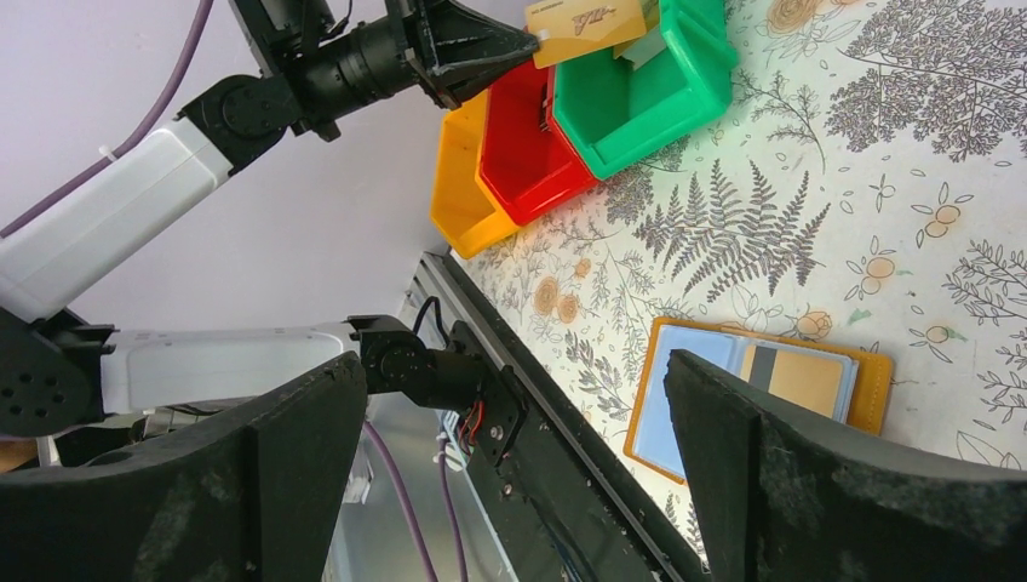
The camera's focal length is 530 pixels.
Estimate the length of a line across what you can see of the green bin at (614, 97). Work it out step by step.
Actual size: about 13.1 cm
Opposite edges: (562, 128), (726, 38)
Size in the image = sqrt((726 - 562)^2 + (128 - 38)^2) = 187 px
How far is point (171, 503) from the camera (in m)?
0.067
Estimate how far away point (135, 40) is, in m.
0.572
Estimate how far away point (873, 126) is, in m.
0.286
